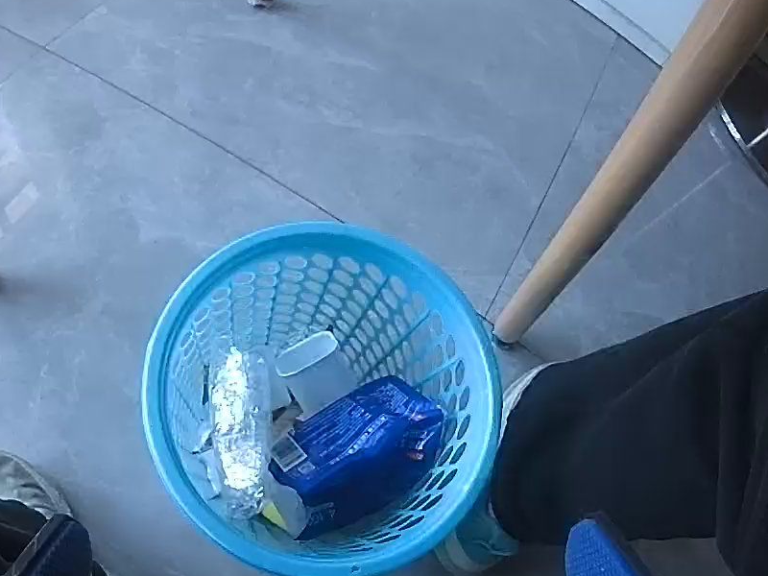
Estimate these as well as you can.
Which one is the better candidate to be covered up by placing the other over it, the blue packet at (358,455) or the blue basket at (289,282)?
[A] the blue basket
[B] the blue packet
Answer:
[B] the blue packet
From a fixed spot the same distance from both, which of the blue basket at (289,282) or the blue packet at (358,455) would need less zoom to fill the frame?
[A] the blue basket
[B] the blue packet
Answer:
[A] the blue basket
